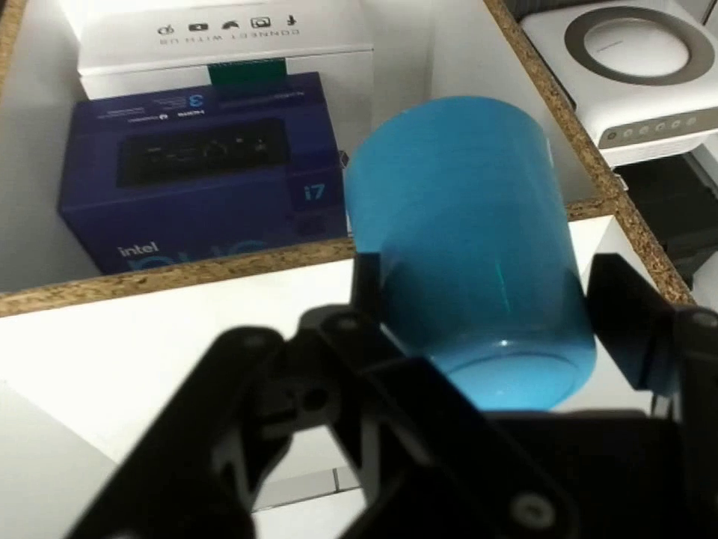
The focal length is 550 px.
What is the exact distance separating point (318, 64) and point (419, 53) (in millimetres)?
109

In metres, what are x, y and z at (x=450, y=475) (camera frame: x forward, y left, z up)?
(0.072, -0.012, -0.027)

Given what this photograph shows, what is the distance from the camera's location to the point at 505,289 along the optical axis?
5.55 inches

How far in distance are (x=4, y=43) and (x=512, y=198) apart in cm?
33.1

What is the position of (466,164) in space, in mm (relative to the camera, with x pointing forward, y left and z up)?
(159, -31, 31)

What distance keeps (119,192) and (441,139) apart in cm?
21.5

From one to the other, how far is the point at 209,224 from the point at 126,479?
0.265m

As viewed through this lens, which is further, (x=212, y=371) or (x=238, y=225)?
(x=238, y=225)

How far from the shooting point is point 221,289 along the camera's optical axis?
224 mm

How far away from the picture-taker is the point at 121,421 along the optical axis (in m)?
0.304

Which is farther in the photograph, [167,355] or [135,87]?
[135,87]

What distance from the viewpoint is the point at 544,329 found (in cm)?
13.7

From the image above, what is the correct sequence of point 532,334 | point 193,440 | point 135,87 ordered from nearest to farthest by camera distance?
point 193,440, point 532,334, point 135,87

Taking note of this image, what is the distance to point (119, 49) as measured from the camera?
360mm

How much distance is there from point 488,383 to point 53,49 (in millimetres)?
371

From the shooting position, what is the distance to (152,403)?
29.3 cm

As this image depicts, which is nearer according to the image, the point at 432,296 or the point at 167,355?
the point at 432,296

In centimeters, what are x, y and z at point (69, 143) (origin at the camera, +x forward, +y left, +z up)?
(33.7, 17.1, 7.5)

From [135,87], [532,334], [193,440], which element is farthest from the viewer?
[135,87]

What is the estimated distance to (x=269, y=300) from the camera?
23.5 cm

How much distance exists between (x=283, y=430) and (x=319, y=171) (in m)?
0.230

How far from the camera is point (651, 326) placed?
124 mm

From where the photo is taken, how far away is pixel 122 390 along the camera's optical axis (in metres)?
0.278
